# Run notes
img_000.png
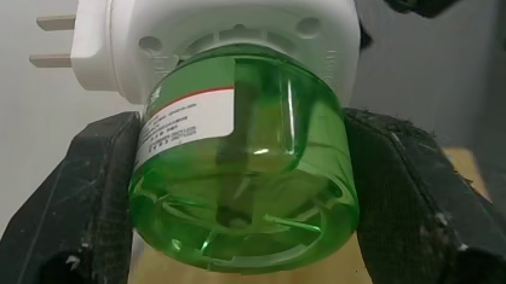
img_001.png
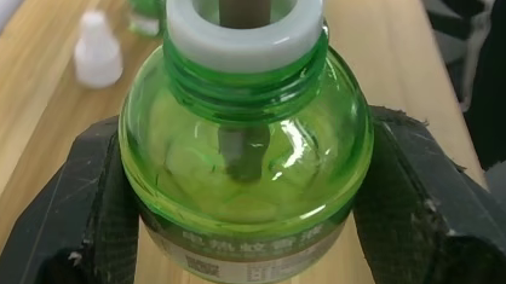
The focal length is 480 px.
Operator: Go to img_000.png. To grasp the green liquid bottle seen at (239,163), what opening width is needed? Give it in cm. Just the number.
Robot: 3.6
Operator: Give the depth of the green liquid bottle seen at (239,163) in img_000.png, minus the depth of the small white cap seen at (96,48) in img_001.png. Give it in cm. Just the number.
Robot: -19.4
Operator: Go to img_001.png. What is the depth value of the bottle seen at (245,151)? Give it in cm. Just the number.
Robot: 7.0
